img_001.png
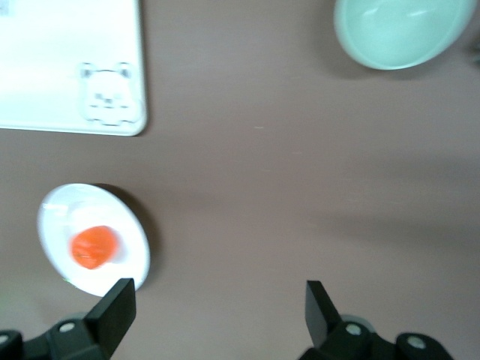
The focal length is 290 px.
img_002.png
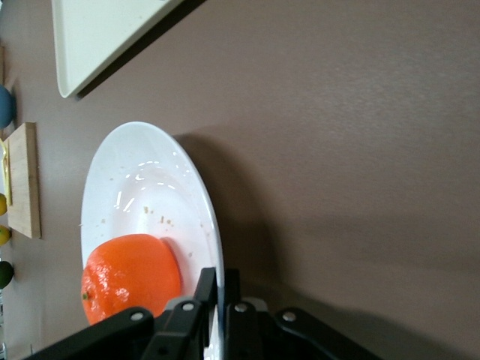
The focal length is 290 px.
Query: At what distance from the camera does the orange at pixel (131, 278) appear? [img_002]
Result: That's 17.7 centimetres.
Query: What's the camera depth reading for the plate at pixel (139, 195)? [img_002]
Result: 24.4 centimetres or so.
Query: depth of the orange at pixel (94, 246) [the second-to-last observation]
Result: Roughly 48.9 centimetres.
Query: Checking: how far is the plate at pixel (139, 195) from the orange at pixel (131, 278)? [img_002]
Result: I get 8.5 centimetres.
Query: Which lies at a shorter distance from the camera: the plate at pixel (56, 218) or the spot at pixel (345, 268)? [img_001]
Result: That would be the spot at pixel (345, 268).
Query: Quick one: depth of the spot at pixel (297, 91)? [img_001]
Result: The camera is 39.0 centimetres from the spot at pixel (297, 91).
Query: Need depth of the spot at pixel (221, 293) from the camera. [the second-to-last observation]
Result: The spot at pixel (221, 293) sits about 51.5 centimetres away.
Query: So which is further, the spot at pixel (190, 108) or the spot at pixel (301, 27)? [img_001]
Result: I'd go with the spot at pixel (190, 108).
